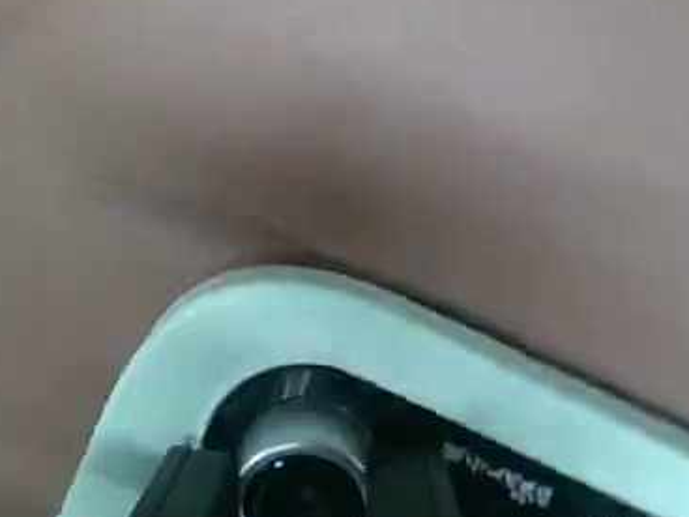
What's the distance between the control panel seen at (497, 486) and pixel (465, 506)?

1 cm.

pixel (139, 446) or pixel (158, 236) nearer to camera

Pixel (139, 446).

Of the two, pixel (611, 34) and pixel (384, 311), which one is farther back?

Pixel (611, 34).

